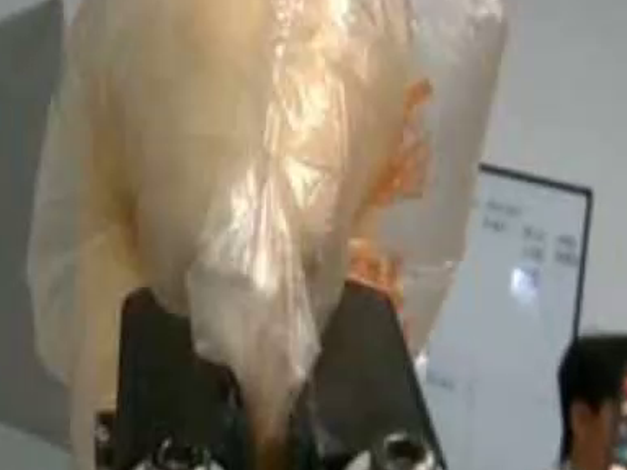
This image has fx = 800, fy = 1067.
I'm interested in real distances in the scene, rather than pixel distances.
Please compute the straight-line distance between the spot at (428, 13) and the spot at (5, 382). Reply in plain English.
Roughly 1800 mm in a straight line.
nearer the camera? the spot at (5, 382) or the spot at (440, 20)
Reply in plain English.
The spot at (440, 20), I think.
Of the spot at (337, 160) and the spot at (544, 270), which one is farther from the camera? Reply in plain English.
I'd go with the spot at (544, 270).
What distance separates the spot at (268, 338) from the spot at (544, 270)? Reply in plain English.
Around 3181 mm, point to point.
